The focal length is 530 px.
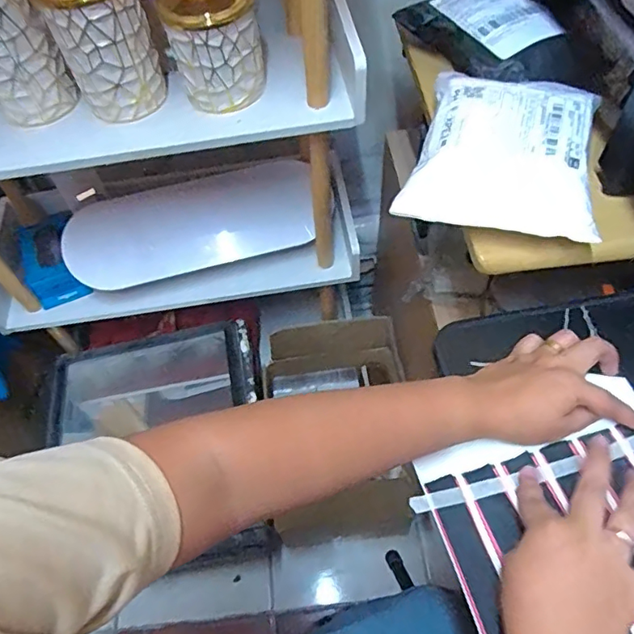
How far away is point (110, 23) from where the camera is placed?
1.728ft

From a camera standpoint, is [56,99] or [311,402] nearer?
[311,402]

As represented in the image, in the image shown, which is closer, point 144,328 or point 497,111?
point 497,111

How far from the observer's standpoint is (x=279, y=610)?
999 millimetres

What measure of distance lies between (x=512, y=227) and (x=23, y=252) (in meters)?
0.74

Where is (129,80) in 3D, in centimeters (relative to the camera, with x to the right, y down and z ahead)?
(-20.5, -25.9, 58.0)

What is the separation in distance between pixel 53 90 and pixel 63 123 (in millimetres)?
35

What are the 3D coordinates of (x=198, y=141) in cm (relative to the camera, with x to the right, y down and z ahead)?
(-13.4, -19.8, 60.0)

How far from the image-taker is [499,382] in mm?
431

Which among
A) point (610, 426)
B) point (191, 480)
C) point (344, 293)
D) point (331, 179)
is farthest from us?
point (344, 293)

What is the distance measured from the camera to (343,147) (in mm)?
1001

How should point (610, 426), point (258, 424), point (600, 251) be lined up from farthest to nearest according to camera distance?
point (600, 251) → point (610, 426) → point (258, 424)

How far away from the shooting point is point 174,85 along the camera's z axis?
2.089 ft

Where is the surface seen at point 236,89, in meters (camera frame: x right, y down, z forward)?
(-0.093, -0.262, 0.610)

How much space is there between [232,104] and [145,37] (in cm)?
11.2

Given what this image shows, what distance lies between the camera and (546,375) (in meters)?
0.43

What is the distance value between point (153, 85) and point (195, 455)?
467 mm

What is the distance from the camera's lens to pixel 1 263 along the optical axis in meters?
0.78

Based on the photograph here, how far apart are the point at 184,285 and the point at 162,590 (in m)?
0.61

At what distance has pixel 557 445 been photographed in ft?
1.44

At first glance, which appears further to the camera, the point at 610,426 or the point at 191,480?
the point at 610,426

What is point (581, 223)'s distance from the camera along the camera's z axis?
462 millimetres

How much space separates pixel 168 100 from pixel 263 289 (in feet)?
1.10
